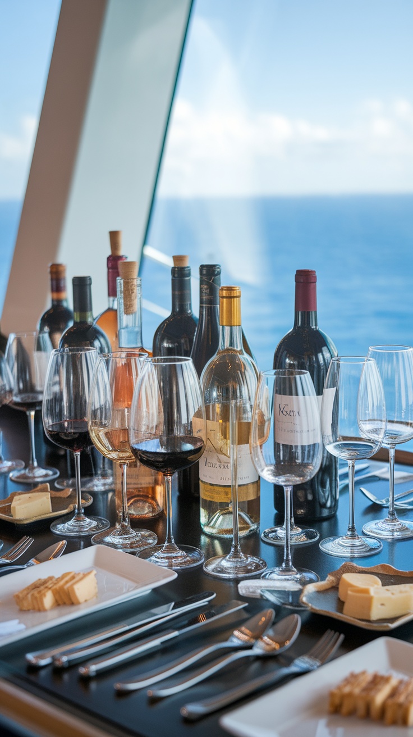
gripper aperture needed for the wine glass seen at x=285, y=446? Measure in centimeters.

7.2 cm

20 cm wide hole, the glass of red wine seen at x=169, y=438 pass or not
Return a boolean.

true

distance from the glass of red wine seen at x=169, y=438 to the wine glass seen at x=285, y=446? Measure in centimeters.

13.7 cm

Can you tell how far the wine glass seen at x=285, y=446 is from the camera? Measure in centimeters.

117.4 cm

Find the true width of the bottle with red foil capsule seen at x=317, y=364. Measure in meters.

0.068 m

